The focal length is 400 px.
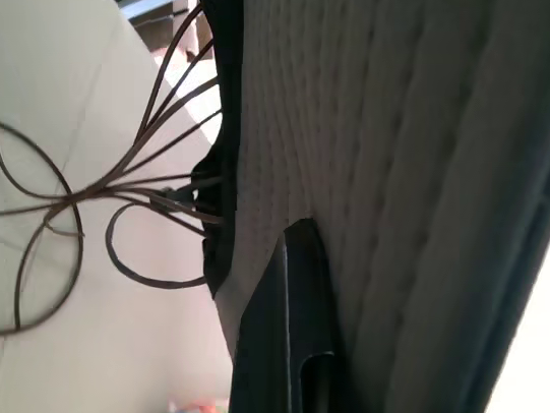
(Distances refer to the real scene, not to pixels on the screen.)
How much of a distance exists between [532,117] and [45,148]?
0.417 metres

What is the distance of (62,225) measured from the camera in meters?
0.366

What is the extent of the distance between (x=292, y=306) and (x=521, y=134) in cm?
3.9

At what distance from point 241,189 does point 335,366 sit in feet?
0.292

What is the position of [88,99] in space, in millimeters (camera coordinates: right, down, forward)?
(-219, -126, 461)

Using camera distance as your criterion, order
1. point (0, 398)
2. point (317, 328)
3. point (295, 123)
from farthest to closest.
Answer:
point (0, 398), point (295, 123), point (317, 328)

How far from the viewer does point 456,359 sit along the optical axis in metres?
0.049

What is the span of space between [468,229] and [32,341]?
1.126ft

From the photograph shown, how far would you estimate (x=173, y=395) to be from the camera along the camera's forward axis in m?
0.440

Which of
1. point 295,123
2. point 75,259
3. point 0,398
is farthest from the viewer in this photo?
point 75,259

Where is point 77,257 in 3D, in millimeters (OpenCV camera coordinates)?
(-188, 49, 373)

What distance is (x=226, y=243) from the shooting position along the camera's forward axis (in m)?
0.157

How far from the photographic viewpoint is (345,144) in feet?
0.223

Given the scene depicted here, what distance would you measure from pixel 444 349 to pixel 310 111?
5.1 centimetres

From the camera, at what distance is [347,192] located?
6.7 cm

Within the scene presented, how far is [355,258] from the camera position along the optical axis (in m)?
0.063

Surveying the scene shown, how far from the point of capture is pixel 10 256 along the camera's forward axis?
0.301 m

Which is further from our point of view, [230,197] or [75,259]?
[75,259]

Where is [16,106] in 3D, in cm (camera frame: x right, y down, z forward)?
(-23.6, -9.2, 35.4)

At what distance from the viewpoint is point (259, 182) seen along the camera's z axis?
0.126 meters

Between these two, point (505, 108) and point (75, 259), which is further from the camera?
point (75, 259)

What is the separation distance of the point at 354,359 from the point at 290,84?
0.062 meters
